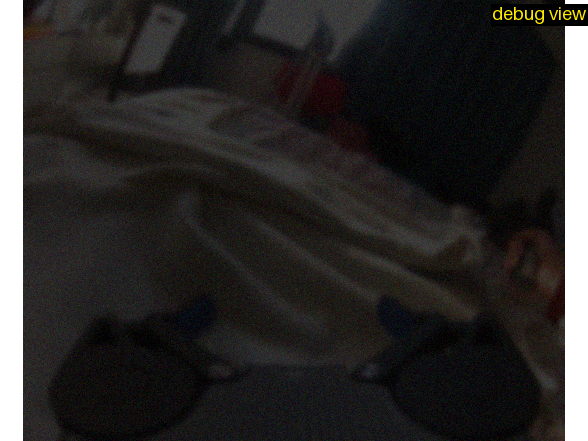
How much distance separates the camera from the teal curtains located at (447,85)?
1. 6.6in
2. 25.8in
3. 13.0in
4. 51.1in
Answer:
4
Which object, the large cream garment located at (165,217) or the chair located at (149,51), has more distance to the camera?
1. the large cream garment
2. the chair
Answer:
2
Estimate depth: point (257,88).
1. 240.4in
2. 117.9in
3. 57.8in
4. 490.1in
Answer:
3
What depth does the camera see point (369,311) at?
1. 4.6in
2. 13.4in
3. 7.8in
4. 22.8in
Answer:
3
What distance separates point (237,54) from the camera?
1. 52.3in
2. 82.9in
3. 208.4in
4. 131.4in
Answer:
1
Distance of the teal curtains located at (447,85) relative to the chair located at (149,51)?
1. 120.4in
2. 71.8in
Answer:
2
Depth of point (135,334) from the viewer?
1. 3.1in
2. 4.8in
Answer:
1
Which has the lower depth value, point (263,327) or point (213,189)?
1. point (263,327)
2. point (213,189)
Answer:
1
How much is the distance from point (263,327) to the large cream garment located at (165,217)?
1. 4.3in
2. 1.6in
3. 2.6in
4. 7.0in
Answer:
1
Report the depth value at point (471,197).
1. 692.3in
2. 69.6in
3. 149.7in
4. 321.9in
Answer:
2
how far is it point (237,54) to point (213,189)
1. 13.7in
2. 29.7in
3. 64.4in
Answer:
3
